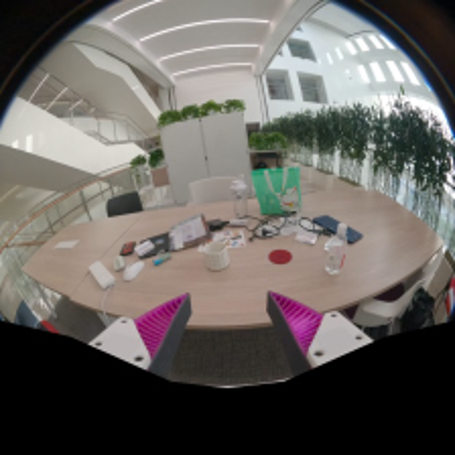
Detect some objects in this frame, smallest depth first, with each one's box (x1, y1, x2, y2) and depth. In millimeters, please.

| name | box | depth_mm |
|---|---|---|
| clear plastic bottle | [325, 223, 347, 274] | 467 |
| white cup | [205, 242, 230, 270] | 589 |
| white power strip | [89, 260, 116, 288] | 609 |
| white computer mouse | [124, 260, 144, 280] | 617 |
| red round coaster | [268, 250, 292, 264] | 642 |
| teal marker | [152, 254, 171, 266] | 690 |
| dark blue tablet | [313, 215, 364, 244] | 778 |
| clear plastic bottle | [232, 175, 248, 219] | 882 |
| green tote bag | [252, 167, 301, 215] | 883 |
| white chair | [189, 177, 236, 205] | 1338 |
| black chair | [106, 191, 144, 217] | 1660 |
| white cabinet | [160, 112, 252, 203] | 2894 |

